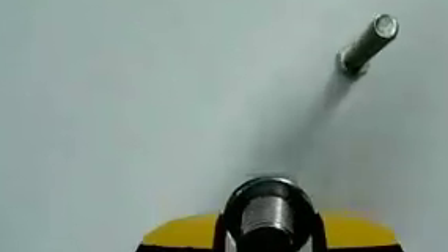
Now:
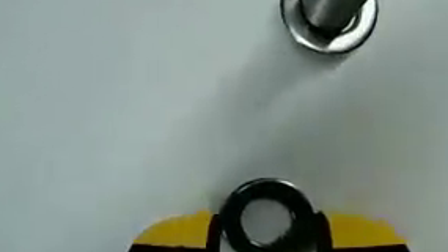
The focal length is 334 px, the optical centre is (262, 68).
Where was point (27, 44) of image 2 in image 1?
[51, 241]
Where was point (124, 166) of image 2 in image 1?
out of view
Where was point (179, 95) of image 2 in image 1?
out of view
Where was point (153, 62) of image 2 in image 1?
out of view
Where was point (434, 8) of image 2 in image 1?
[369, 170]
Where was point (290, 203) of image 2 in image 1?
out of view
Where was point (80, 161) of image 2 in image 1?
out of view
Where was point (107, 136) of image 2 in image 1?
out of view
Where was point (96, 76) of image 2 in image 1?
out of view
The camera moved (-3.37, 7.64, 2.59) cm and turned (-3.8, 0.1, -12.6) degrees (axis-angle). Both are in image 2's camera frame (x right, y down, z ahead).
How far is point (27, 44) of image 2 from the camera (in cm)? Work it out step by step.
Match in image 1: (51, 241)
Lens distortion: too large to triangulate
Estimated depth ~ 13.3 cm
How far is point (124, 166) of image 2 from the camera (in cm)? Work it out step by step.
Match in image 1: out of view, so can't triangulate
Estimated depth ~ 12.6 cm
